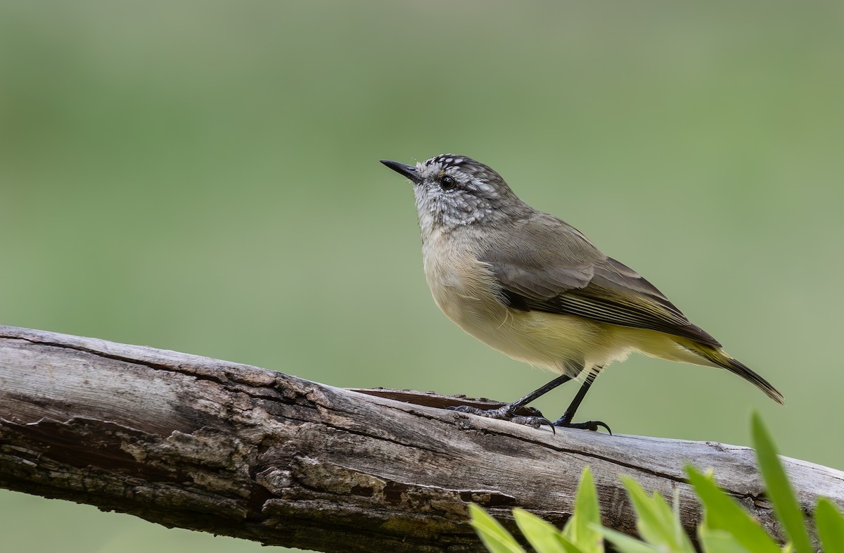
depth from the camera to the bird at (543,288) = 23.8 centimeters
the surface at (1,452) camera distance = 16.9 centimeters
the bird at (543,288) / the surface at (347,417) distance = 6.7 centimeters
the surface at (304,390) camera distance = 18.5 centimeters
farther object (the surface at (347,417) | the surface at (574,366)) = the surface at (574,366)
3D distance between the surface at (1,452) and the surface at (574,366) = 12.0 centimeters
